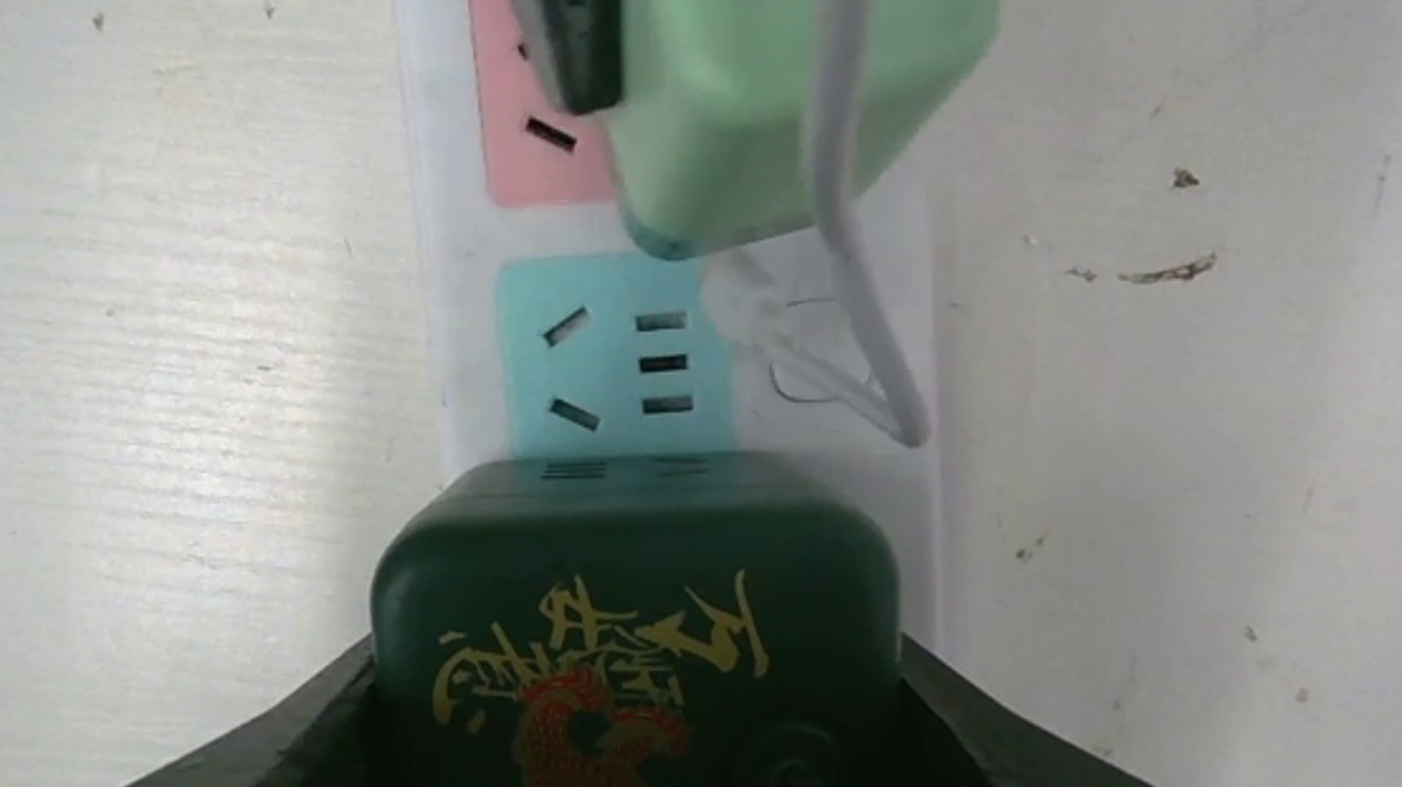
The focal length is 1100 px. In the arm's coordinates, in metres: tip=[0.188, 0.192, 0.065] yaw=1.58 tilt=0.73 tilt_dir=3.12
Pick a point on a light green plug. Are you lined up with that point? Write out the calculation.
Light green plug: pixel (704, 125)
Spot straight below the gripper: (646, 651)
Error right in the picture ≈ 0.004 m
Error up in the picture ≈ 0.057 m
Picture right, in the arm's axes = (cos(yaw), sin(yaw)) = (cos(1.58), sin(1.58)) = (-0.009, 1.000)
Picture up, in the arm's axes = (-sin(yaw), cos(yaw)) = (-1.000, -0.009)
Move = error right * picture right + error up * picture up = 0.004 * (-0.009, 1.000) + 0.057 * (-1.000, -0.009) = (-0.057, 0.003) m
Goal = tip + move = (0.188, 0.192) + (-0.057, 0.003) = (0.131, 0.195) m
Distance to move = sqrt((-0.057)^2 + 0.003^2) = 0.057 m
Lined up (within 0.02 m)? 0.057 >= 0.02, so no
